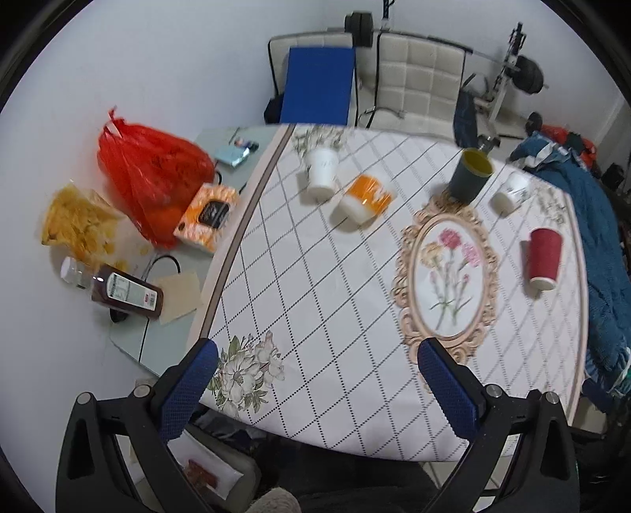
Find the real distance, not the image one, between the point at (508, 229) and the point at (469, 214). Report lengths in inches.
~4.1 inches.
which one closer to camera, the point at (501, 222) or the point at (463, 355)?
The point at (463, 355).
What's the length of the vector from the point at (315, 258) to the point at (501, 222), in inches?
~16.1 inches.
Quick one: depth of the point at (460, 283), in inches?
~14.9 inches.
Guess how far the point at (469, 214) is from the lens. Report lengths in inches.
~16.5 inches.
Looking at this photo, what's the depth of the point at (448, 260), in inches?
~15.6 inches.
